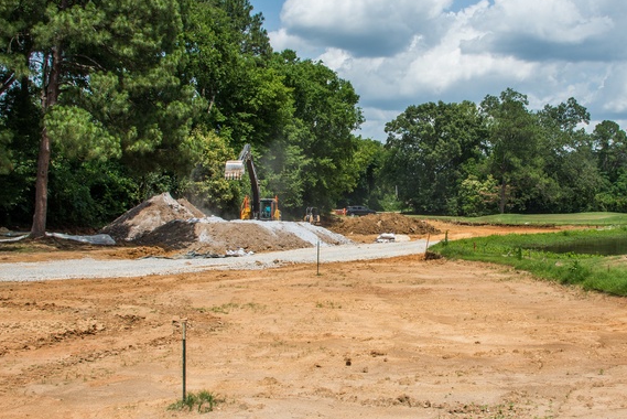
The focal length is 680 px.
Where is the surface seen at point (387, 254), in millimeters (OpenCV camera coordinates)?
(3735, 2235, 33697)

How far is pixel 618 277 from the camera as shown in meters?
19.5

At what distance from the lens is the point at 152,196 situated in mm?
41583

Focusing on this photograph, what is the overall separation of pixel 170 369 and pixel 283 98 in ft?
133

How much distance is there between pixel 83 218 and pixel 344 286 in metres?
22.9

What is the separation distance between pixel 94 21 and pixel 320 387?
78.6 ft

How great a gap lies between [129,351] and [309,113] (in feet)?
156

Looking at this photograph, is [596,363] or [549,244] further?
[549,244]

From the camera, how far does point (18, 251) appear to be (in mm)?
29008

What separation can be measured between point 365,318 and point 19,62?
1984 centimetres

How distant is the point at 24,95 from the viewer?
32.6m

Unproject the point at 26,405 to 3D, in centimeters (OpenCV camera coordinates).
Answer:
(-386, 267, 988)

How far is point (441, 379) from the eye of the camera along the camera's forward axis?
10657 millimetres

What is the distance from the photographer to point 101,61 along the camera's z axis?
32840mm

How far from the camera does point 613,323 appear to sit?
49.6ft

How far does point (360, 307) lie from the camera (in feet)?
58.7

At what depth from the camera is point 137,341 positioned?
14.0 m

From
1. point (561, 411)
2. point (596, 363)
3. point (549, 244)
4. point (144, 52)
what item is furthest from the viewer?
point (549, 244)

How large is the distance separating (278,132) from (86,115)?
25.7m

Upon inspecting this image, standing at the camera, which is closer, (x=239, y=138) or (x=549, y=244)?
(x=549, y=244)

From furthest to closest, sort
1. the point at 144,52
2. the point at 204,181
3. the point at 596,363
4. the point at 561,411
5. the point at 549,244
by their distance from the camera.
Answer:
the point at 204,181 > the point at 549,244 > the point at 144,52 > the point at 596,363 > the point at 561,411

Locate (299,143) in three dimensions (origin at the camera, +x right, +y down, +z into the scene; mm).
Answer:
(-1076, -5513, 57523)

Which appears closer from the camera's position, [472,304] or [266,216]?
[472,304]
